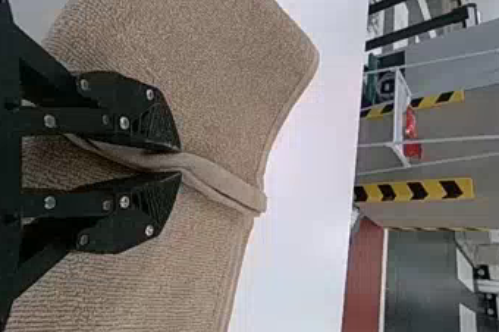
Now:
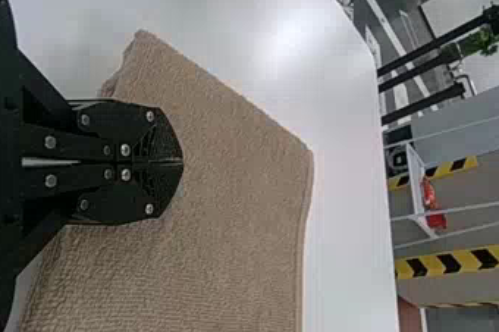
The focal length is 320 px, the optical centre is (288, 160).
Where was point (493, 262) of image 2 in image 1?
[458, 192]
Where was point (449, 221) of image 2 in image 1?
[425, 151]
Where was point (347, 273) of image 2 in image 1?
[301, 181]
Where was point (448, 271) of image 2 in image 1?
[415, 197]
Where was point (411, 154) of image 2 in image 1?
[400, 82]
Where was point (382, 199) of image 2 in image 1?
[353, 113]
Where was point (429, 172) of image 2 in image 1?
[414, 102]
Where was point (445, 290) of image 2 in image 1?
[409, 214]
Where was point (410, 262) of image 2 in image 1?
[381, 187]
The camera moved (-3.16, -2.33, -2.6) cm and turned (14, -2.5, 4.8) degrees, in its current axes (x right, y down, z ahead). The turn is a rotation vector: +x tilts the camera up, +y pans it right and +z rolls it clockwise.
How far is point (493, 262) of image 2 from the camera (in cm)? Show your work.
Match in image 1: (458, 192)
Lens distortion: small
With the camera's turn undone = (458, 192) rotated by (-14, 2.5, -4.8) degrees = (492, 260)
Disparity in y = 260 − 262 = -2 px, too small to triangulate
Depth by eye ≈ 170.5 cm
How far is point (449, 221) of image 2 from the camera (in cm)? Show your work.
Match in image 1: (425, 151)
Lens distortion: small
With the camera's turn undone = (425, 151) rotated by (-14, 2.5, -4.8) degrees = (447, 218)
Disparity in y = 218 − 221 = -3 px, too small to triangulate
Depth by eye ≈ 194.7 cm
